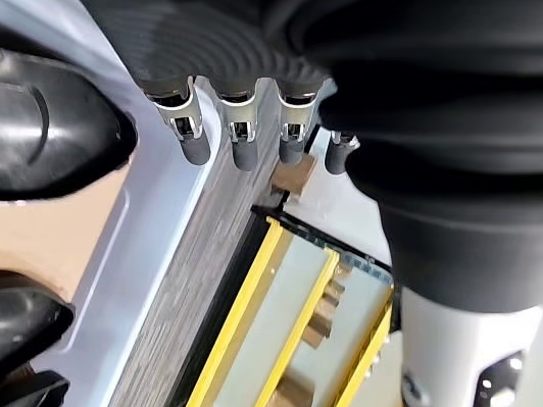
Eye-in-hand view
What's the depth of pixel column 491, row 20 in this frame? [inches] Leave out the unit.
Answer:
1.7
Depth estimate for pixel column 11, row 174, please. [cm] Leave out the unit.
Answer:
24.9
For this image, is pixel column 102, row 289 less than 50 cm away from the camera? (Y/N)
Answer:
Y
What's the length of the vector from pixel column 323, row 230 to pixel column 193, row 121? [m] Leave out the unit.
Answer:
1.245
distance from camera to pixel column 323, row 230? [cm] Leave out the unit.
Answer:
135.8
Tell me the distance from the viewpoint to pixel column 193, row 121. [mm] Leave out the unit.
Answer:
148
